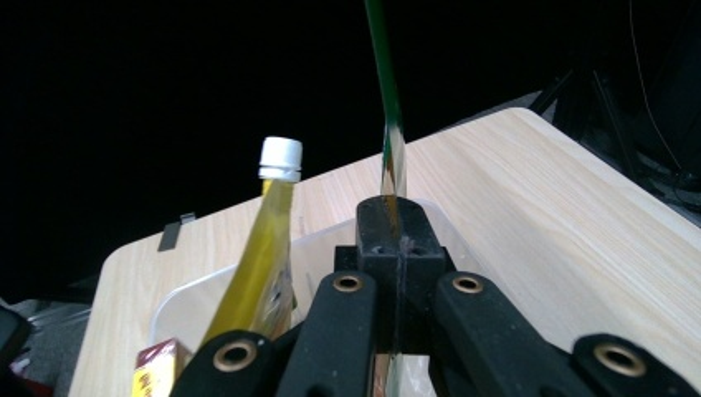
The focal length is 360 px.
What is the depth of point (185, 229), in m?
0.466
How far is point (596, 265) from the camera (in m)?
0.322
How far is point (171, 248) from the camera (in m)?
0.445
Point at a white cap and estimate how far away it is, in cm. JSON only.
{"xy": [280, 157], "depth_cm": 18.0}
